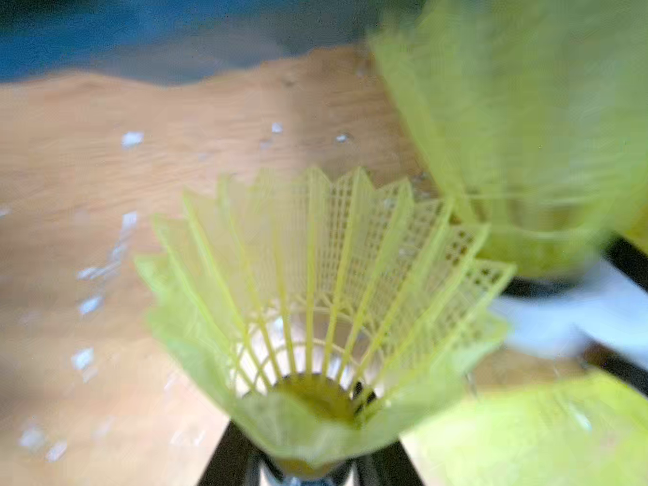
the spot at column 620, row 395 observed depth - 0.11 m
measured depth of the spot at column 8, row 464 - 0.16 m
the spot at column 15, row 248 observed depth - 0.13 m
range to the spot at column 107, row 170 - 0.12 m
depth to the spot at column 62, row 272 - 0.13 m
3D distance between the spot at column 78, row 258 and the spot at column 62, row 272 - 0.01 m
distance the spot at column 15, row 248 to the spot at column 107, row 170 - 0.06 m
